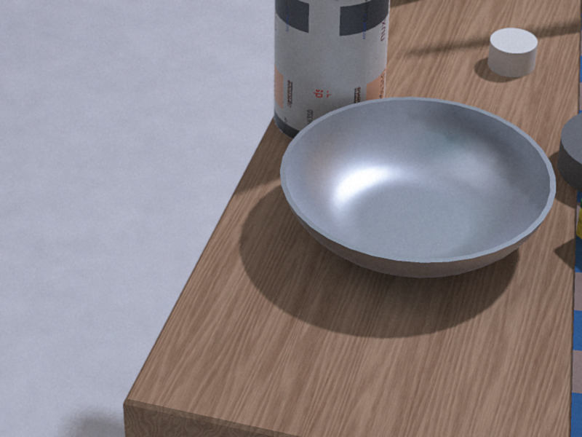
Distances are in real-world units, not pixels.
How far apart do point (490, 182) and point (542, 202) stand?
0.161 ft

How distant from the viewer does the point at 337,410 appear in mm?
813

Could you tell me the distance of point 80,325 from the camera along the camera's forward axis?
1822mm

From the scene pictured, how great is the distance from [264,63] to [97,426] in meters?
0.702

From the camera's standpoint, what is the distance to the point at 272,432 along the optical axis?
80.1 centimetres

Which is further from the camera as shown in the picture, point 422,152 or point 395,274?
point 422,152

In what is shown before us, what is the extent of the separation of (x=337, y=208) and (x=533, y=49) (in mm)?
195

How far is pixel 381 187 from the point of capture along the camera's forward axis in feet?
3.109

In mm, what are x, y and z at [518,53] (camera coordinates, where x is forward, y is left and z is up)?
(1034, -142, 103)

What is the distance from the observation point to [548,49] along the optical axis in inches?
42.18

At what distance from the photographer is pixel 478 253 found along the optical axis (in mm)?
850

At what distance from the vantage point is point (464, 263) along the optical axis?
85.0cm

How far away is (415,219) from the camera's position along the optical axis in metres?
0.925

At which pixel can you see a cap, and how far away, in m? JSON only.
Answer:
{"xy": [512, 52], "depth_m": 1.035}

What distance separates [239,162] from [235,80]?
182mm

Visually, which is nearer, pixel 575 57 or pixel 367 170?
pixel 367 170

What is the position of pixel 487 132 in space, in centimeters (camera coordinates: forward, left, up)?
(95.0, -11.2, 4.9)
